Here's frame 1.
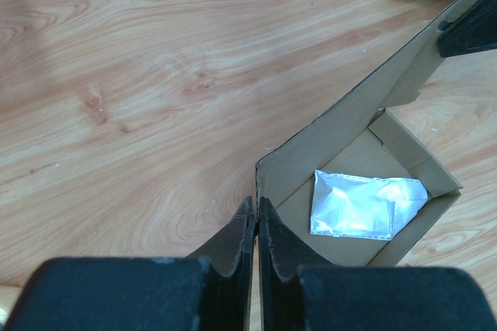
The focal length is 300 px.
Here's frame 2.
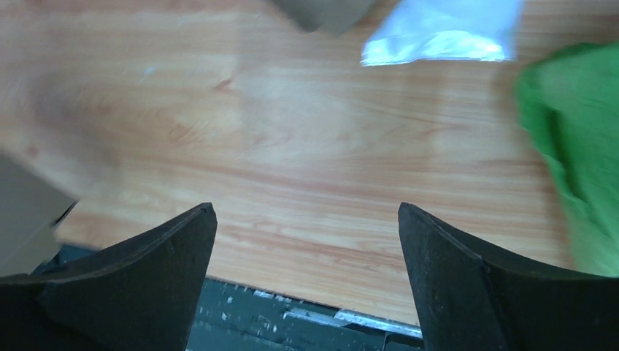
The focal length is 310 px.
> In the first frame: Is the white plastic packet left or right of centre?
right
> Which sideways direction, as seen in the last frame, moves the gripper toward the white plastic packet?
right
